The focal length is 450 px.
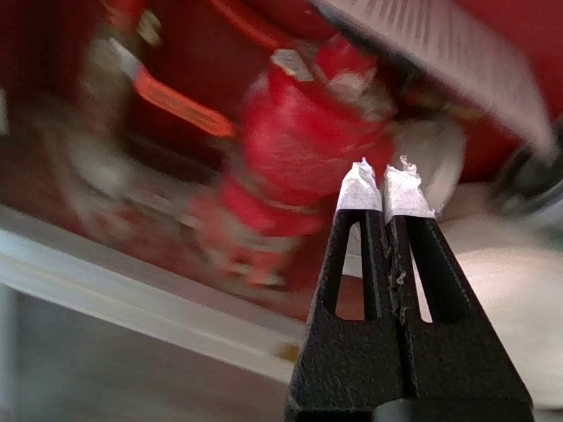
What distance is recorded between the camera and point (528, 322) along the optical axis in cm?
39.3

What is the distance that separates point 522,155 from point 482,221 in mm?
71

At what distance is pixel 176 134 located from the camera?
0.427 metres

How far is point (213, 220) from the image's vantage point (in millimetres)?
419

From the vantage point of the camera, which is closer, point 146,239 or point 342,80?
point 342,80

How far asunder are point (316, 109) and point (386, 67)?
62 millimetres

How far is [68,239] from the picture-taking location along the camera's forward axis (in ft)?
1.293

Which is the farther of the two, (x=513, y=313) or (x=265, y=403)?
(x=265, y=403)

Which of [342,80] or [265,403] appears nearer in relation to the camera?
[342,80]

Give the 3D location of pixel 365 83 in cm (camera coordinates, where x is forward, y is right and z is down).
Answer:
(30.0, 5.7, -8.5)

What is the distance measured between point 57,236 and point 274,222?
0.572 ft

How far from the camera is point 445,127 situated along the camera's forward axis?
1.083ft

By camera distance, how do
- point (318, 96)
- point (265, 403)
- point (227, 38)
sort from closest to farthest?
point (318, 96) → point (227, 38) → point (265, 403)

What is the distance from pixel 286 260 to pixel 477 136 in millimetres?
209

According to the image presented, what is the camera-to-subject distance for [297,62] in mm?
305

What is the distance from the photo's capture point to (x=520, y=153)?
38.3cm

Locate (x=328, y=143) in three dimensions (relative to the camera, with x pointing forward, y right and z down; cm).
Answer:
(30.6, 3.3, -4.6)

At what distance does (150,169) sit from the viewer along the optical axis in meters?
0.425

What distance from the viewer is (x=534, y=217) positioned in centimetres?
33.7

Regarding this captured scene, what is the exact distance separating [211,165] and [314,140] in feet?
0.515

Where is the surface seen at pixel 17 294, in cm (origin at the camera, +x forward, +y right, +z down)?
(43.1, -22.7, 7.2)

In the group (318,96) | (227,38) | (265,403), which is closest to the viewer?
(318,96)

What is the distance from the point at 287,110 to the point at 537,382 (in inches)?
14.84
